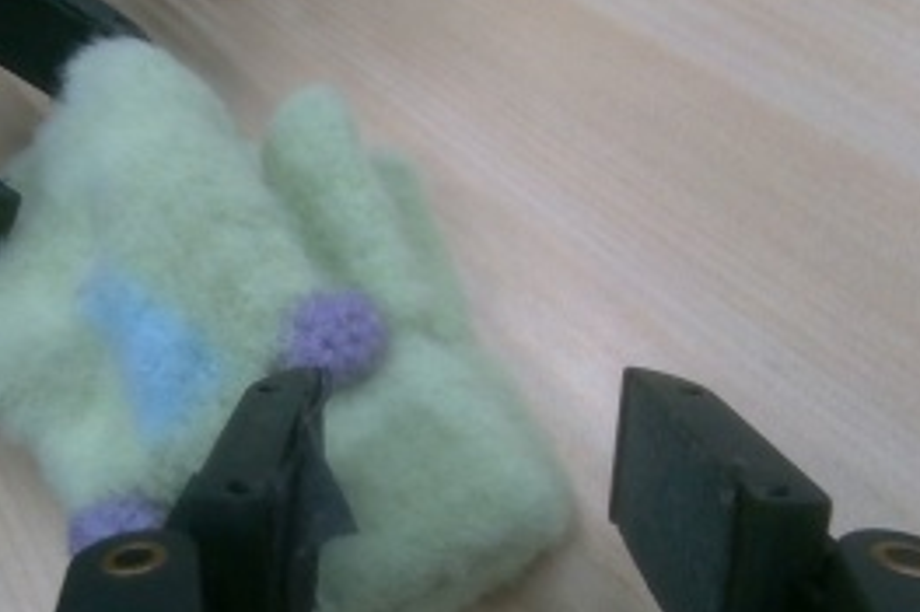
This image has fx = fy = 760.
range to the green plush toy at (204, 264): 0.11 meters
